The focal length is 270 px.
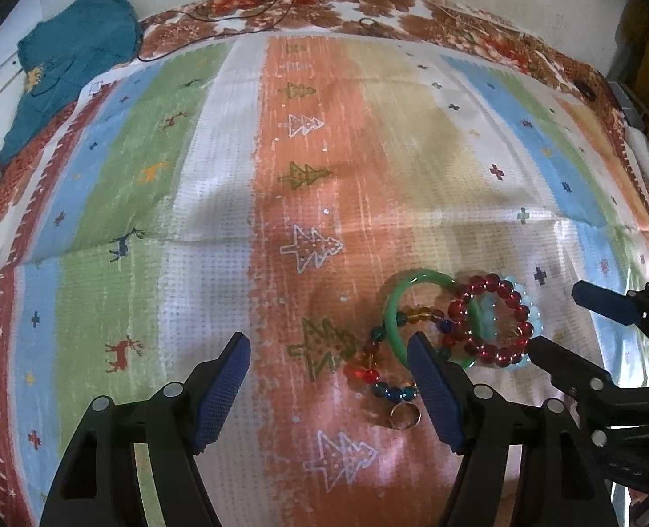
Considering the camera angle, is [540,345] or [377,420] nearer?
[540,345]

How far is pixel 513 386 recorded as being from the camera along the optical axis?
0.146 metres

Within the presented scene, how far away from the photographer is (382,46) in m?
0.353

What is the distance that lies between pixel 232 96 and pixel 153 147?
10.4 centimetres

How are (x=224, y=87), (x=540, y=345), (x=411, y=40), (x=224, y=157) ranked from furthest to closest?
(x=411, y=40) > (x=224, y=87) > (x=224, y=157) > (x=540, y=345)

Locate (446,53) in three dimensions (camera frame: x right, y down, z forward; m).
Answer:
(0.239, -0.420, 0.383)

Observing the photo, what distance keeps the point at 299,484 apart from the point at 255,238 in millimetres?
159

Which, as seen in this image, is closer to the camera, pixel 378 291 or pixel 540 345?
pixel 540 345

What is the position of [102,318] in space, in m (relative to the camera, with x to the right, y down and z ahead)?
(-0.162, 0.039, 0.148)

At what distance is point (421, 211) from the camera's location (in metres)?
0.199

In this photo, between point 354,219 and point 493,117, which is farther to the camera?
point 493,117

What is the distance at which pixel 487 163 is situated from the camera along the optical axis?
229 mm

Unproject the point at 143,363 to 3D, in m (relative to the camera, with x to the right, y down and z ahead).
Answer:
(-0.117, 0.063, 0.139)

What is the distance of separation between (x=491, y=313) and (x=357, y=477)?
5.55 inches

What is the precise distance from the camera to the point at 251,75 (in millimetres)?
275

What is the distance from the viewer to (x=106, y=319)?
0.148 m

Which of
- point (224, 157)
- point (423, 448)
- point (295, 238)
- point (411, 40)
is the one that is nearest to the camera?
point (423, 448)

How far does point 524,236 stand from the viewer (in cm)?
19.4

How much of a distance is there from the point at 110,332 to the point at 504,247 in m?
0.308

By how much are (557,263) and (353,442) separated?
230 mm

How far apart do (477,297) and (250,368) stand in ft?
0.515

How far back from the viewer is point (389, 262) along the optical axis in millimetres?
182

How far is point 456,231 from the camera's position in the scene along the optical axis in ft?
0.635
